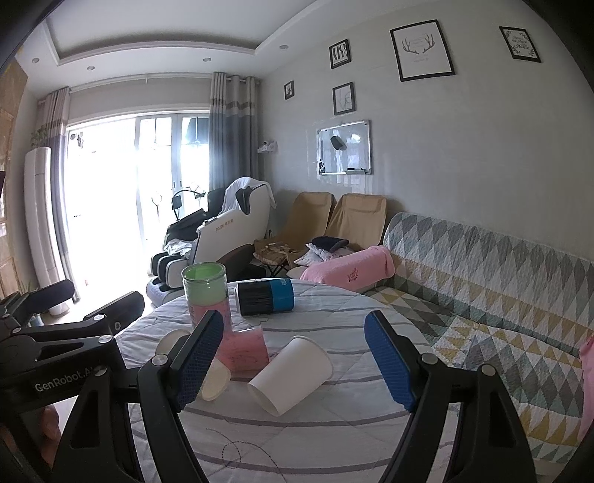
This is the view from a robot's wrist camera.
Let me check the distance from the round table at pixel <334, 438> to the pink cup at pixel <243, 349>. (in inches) 6.1
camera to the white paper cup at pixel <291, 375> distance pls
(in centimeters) 21.9
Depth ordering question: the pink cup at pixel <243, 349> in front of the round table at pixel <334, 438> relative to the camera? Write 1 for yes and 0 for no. 0
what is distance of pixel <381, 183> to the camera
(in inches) 59.4
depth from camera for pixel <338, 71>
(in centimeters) 149.1
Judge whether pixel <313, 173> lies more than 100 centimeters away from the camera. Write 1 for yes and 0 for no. 1
